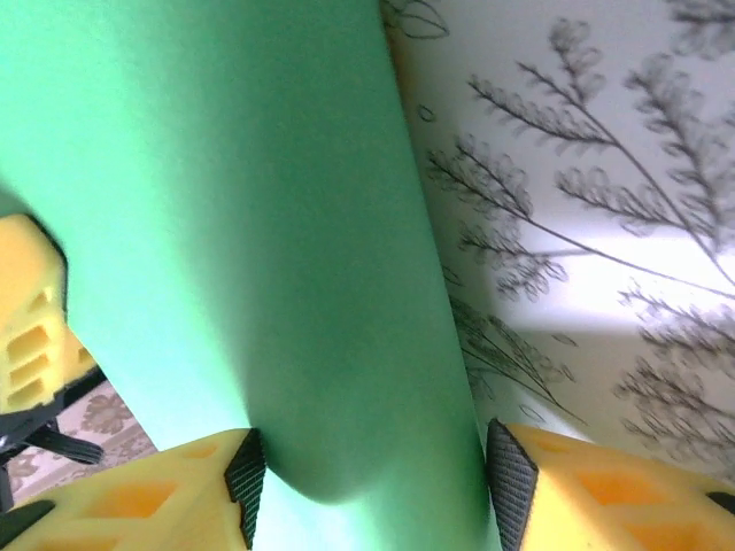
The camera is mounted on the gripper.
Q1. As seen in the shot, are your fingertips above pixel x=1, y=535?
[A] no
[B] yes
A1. B

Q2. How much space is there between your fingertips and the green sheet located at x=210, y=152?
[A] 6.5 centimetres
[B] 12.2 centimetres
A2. A

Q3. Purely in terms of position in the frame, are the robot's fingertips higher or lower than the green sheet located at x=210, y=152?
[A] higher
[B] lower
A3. B

